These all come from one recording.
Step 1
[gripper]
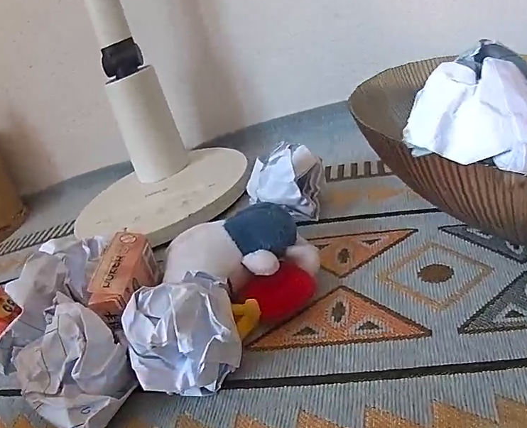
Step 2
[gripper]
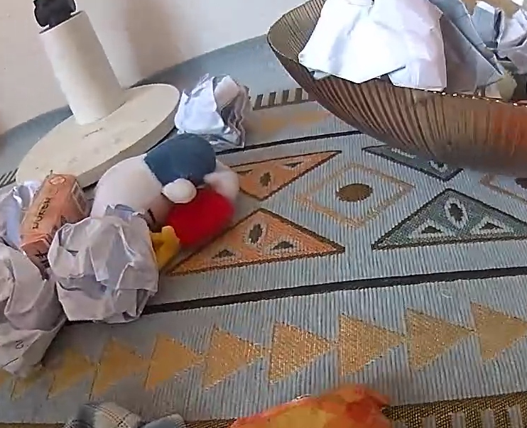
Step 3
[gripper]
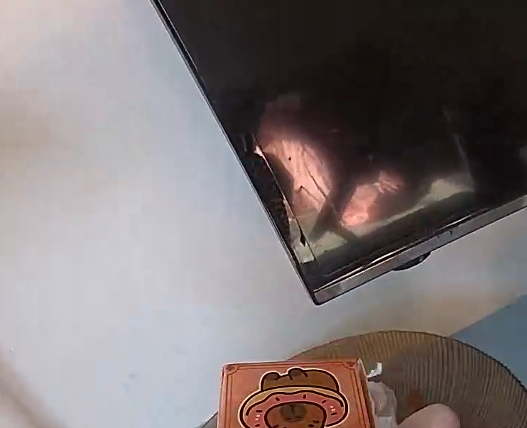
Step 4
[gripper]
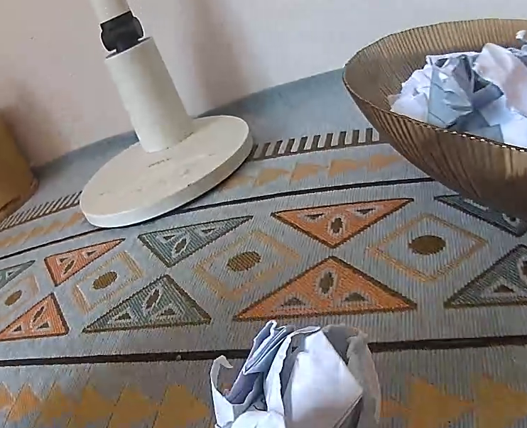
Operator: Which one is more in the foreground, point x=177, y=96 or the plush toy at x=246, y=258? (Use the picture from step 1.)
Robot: The plush toy at x=246, y=258 is closest.
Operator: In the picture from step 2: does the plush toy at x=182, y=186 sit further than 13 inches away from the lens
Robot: nope
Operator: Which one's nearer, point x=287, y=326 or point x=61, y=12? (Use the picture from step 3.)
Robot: I'd say point x=61, y=12.
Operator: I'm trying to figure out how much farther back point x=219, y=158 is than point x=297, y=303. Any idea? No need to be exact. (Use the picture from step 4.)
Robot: Around 5 inches, I think.
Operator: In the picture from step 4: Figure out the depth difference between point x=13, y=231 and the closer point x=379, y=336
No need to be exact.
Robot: Point x=13, y=231 sits 10 inches further back.
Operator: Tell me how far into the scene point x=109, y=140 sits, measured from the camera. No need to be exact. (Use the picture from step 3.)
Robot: The camera is 12 inches from point x=109, y=140.
